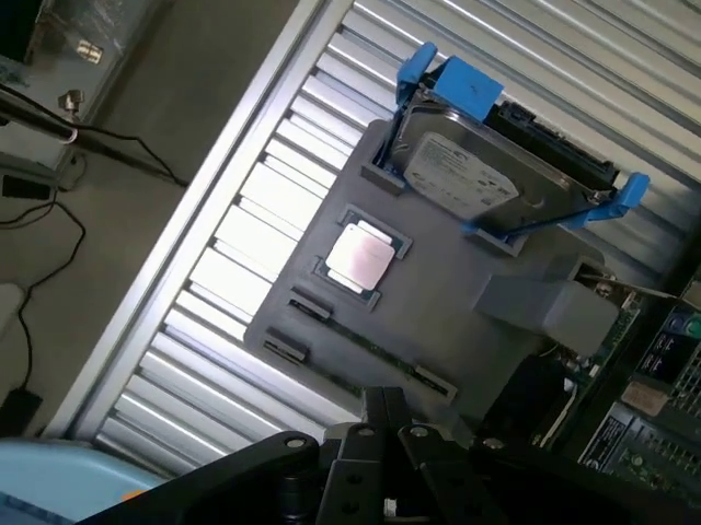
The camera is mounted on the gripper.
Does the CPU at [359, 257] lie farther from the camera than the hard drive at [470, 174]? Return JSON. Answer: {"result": true}
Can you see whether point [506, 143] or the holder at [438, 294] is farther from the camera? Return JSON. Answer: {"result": "holder at [438, 294]"}
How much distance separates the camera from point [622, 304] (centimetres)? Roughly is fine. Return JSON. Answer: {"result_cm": 27}
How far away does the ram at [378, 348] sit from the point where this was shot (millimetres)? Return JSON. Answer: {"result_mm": 337}
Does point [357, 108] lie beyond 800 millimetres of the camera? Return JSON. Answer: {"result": false}
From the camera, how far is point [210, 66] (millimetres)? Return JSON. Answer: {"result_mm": 1182}
